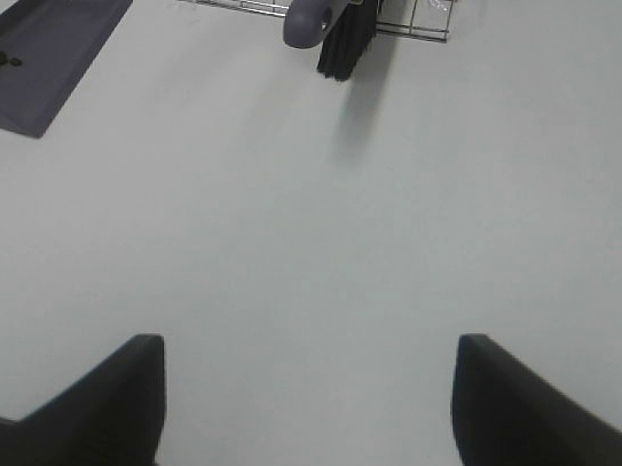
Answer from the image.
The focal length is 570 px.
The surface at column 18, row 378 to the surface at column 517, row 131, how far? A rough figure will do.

43 centimeters or so.

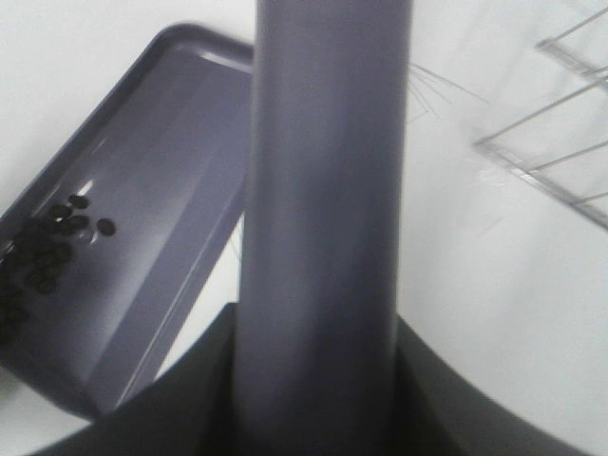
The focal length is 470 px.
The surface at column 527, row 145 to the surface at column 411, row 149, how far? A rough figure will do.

8 centimeters or so.

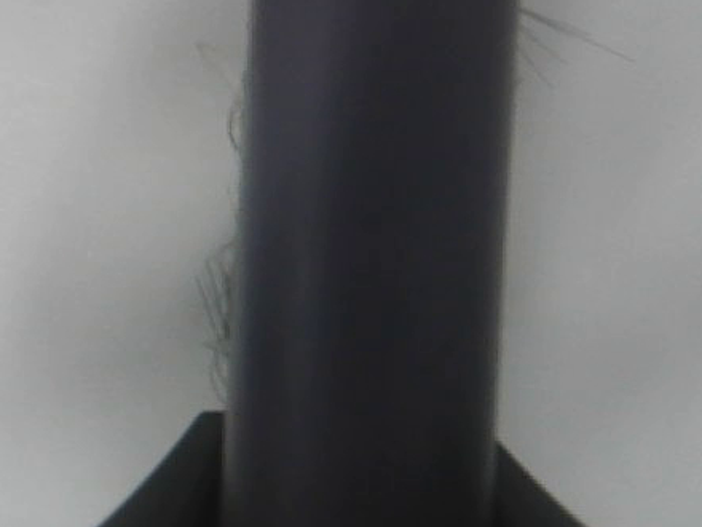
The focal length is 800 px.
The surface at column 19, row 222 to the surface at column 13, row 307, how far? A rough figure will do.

2 centimeters or so.

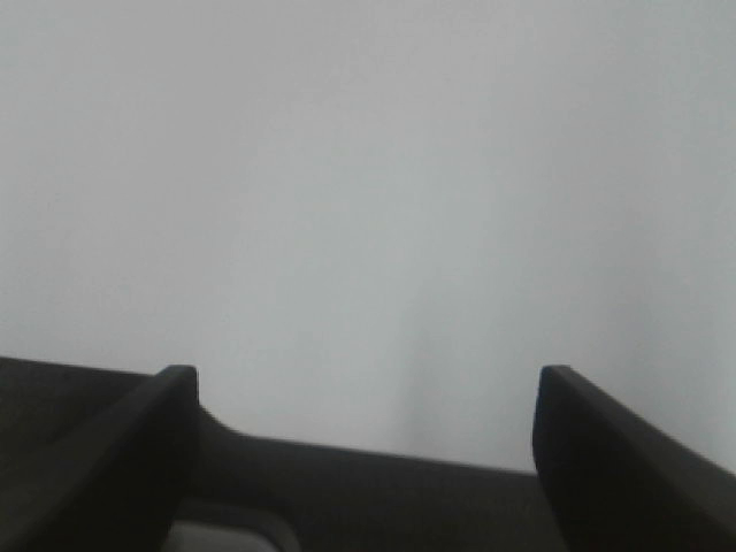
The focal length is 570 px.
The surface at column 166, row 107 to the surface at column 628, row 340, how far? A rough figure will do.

30 centimeters or so.

